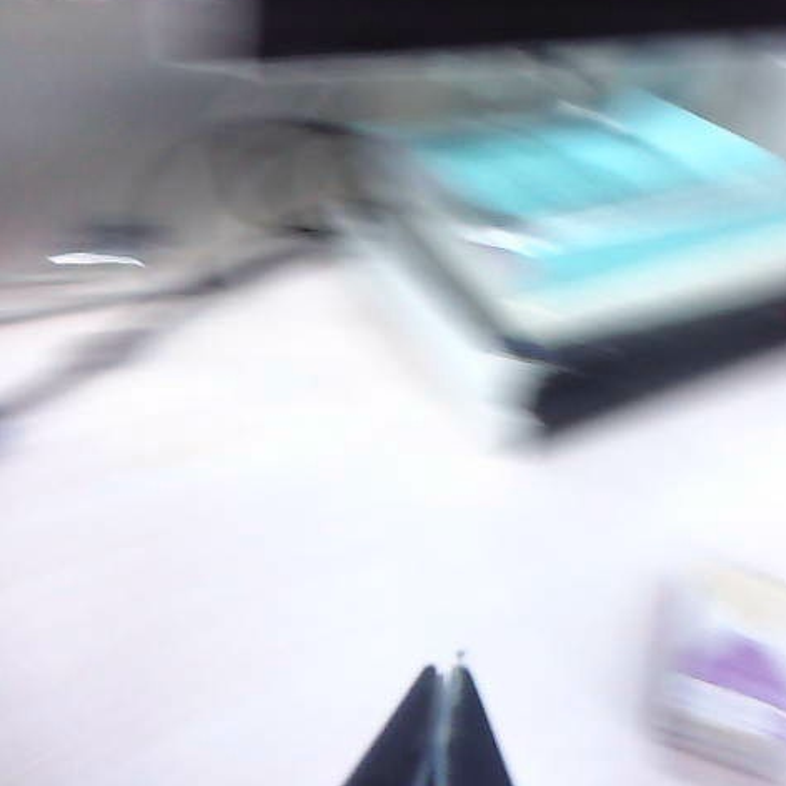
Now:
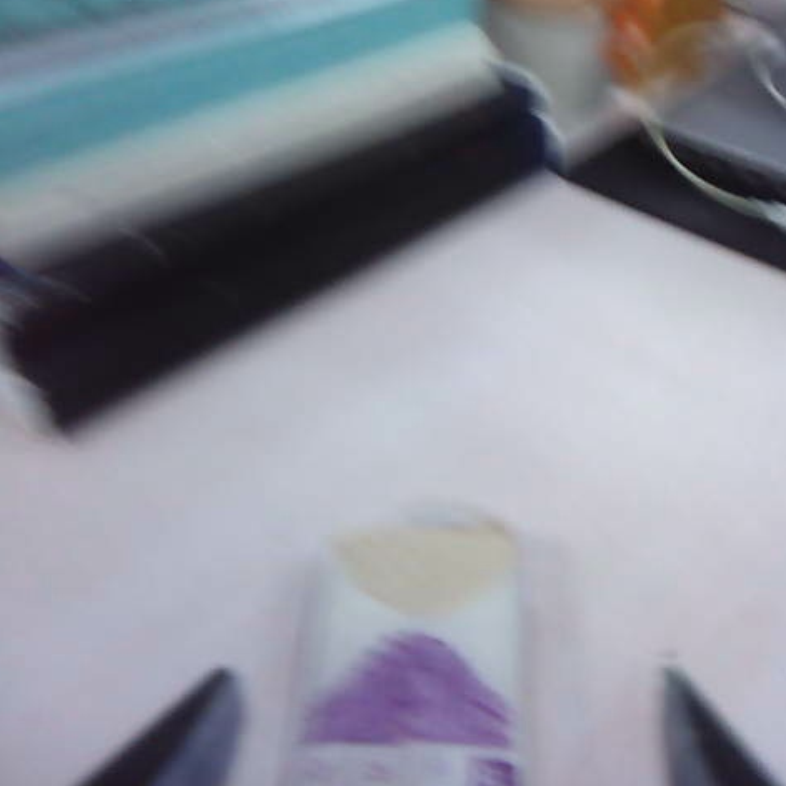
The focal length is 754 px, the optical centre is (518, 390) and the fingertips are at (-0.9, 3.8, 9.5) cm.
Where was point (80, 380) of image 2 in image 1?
[552, 421]
